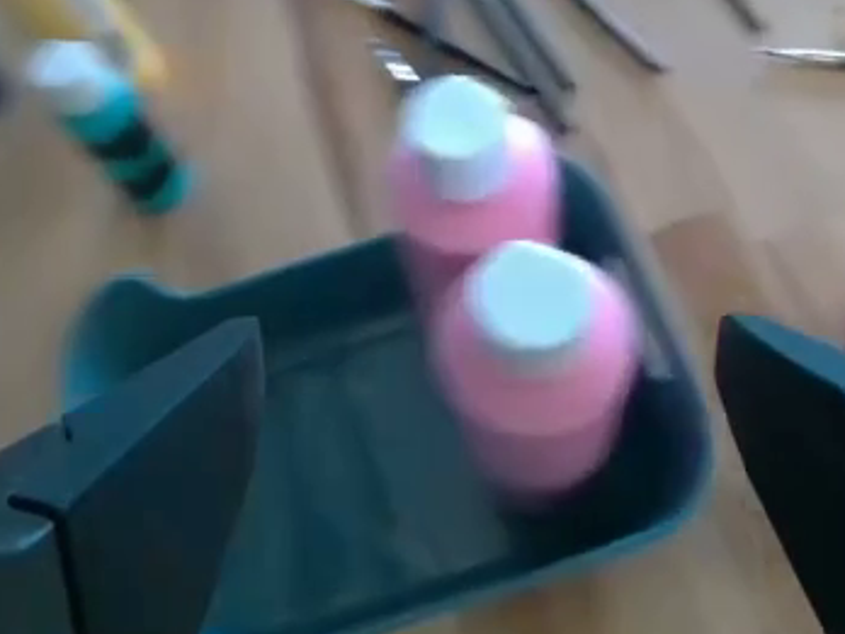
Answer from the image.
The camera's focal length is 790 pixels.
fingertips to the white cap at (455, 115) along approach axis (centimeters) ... 10.0
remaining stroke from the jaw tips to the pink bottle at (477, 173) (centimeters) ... 9.4
